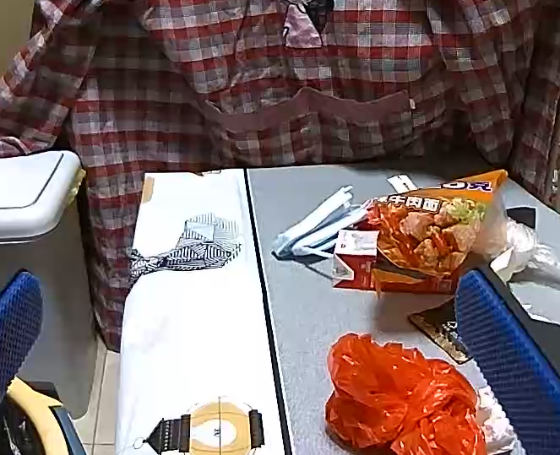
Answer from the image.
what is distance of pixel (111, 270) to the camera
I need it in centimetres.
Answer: approx. 77.1 cm
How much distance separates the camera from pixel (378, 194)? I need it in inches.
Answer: approx. 26.6 in
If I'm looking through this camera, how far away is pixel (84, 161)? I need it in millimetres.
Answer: approx. 716 mm
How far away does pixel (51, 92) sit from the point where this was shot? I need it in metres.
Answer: approx. 0.671 m
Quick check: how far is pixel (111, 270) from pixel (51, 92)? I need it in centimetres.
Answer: approx. 28.3 cm
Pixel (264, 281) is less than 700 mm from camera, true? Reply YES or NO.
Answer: YES
